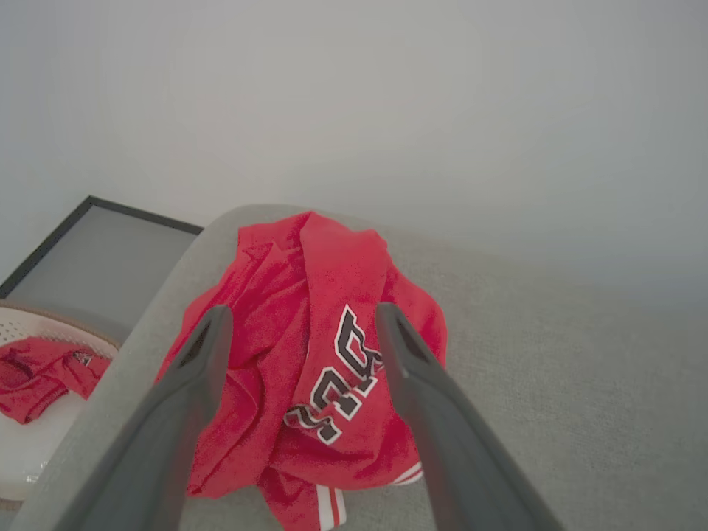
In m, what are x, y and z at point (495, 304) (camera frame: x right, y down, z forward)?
(0.127, 0.035, 0.343)

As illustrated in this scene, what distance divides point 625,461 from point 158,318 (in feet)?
1.222

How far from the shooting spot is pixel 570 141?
0.485 metres

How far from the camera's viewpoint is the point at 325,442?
0.639 feet

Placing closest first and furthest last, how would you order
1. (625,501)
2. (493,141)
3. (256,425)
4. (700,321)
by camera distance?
(256,425) < (625,501) < (700,321) < (493,141)

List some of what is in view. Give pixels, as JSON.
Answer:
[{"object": "red cloth", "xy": [30, 377]}]

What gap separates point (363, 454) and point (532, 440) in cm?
14.8

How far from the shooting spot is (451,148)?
1.710ft

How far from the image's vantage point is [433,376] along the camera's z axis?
0.264ft

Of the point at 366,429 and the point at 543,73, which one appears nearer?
the point at 366,429

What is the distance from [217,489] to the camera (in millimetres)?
198

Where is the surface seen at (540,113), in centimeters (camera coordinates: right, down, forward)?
(23.2, -19.0, 46.6)

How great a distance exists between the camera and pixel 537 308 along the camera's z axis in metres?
0.347

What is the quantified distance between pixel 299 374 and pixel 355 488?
0.213ft

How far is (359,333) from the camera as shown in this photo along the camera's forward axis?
0.215 meters

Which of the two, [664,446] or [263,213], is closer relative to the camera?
[664,446]

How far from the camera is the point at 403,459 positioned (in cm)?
19.4

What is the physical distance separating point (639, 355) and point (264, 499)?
1.082 ft
